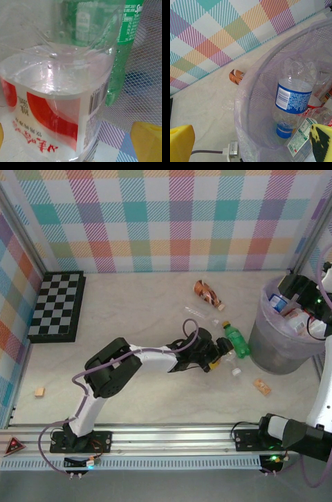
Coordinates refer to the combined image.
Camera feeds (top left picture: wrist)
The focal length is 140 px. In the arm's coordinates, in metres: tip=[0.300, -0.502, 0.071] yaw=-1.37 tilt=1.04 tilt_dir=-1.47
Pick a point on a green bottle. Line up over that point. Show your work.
Green bottle: at (129, 31)
Spot straight below the gripper: (66, 129)
Offset right in the picture ≈ 0.062 m
Offset up in the picture ≈ 0.052 m
Picture right, in the arm's axes = (cos(yaw), sin(yaw)) = (cos(-1.37), sin(-1.37)) = (0.199, -0.980)
Picture up, in the arm's axes = (-sin(yaw), cos(yaw)) = (0.980, 0.199)
Move = offset right × picture right + offset up × picture up = 0.062 × (0.199, -0.980) + 0.052 × (0.980, 0.199) = (0.063, -0.050) m
Goal = tip + move = (0.300, -0.502) + (0.063, -0.050) = (0.363, -0.552) m
Length of the move = √(0.063² + (-0.050)²) = 0.080 m
Lined up before the move (within 0.02 m)? 0.080 ≥ 0.02, so no
